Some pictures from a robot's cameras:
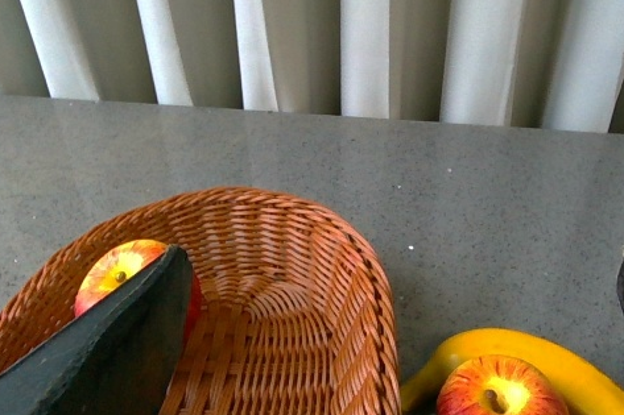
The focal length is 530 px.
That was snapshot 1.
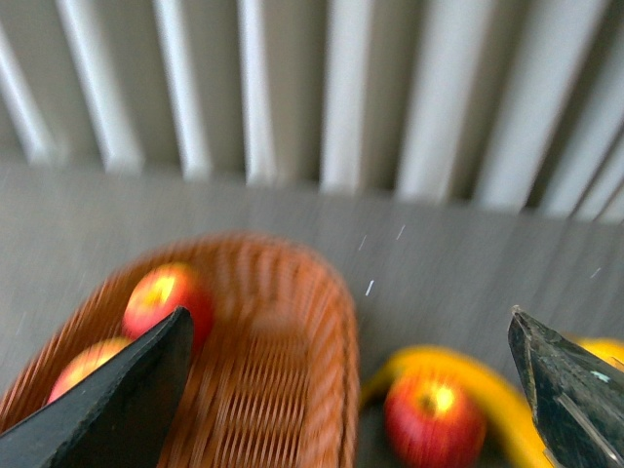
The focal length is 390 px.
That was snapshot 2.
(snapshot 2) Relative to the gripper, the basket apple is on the right.
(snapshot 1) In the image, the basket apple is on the right.
